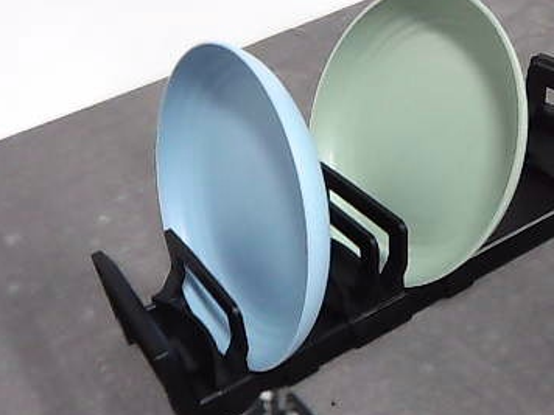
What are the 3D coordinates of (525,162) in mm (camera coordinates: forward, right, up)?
(579, 201, 36)

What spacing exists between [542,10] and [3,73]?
58.5 cm

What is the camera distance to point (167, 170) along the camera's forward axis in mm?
494

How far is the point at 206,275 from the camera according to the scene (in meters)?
0.43

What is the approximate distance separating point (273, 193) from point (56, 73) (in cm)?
45.7

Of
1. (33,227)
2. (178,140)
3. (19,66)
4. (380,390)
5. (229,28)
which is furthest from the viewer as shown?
(229,28)

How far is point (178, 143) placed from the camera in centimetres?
48.4

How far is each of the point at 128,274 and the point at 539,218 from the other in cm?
31.5

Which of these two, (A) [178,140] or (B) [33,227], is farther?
(B) [33,227]

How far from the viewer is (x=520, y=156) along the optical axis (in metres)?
0.42

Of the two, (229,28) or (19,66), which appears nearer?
(19,66)

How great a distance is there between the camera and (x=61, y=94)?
0.80 meters

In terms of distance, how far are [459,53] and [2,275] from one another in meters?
0.40

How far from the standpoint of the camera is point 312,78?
76.6cm

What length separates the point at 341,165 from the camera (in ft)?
1.79

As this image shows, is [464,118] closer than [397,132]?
Yes

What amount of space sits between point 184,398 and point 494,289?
22.6 cm

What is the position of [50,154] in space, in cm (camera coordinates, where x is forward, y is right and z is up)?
(73.0, -23.0, 5.3)

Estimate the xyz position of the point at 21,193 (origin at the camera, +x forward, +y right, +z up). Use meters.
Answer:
(0.678, -0.243, 0.013)

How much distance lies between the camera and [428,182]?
485 millimetres

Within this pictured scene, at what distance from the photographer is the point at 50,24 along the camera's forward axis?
76.3 cm

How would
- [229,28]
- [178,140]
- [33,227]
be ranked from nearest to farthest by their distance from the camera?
[178,140]
[33,227]
[229,28]

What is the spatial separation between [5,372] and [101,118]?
351 mm
